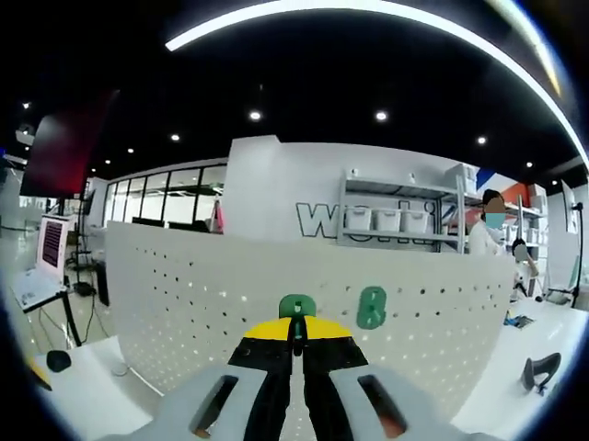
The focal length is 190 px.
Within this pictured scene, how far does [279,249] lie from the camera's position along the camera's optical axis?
0.19 m

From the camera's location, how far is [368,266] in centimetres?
16.9

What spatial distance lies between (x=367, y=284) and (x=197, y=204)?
13.183ft

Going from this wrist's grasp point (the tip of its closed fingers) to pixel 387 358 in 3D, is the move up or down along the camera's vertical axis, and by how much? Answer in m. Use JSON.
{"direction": "down", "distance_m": 0.085}

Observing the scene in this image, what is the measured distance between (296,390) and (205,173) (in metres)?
4.11

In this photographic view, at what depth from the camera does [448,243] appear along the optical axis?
2.19 metres

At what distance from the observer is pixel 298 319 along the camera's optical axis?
0.383 ft

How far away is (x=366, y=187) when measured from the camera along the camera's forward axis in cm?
222.7

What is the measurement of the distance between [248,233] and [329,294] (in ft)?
8.23

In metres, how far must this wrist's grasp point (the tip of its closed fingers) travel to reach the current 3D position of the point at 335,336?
0.05

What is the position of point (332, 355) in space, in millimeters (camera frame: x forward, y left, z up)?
(65, -14, -51)

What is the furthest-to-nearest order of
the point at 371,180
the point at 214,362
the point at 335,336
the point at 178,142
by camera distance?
the point at 178,142
the point at 371,180
the point at 214,362
the point at 335,336

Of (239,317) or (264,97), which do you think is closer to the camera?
(239,317)

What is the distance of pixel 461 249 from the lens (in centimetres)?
162.6

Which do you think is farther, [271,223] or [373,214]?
[271,223]

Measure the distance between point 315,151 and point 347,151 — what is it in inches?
18.61

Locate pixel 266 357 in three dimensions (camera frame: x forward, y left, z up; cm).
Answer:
(6.3, 1.2, -5.1)

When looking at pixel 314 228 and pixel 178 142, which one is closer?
pixel 314 228

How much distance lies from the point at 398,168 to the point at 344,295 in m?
2.86

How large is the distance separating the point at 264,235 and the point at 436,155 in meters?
2.98

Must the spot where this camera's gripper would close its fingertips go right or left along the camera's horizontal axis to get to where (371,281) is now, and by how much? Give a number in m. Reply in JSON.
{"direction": "right", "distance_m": 0.057}

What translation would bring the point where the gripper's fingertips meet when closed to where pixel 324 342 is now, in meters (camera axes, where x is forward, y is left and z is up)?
(-0.052, -0.001, 0.004)

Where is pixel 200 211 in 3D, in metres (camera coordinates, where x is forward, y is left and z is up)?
(3.521, 1.936, 0.313)

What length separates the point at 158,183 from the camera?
3856mm

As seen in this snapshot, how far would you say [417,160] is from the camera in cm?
242.9

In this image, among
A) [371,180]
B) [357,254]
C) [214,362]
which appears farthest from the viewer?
[371,180]

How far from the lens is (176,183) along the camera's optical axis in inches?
146.77
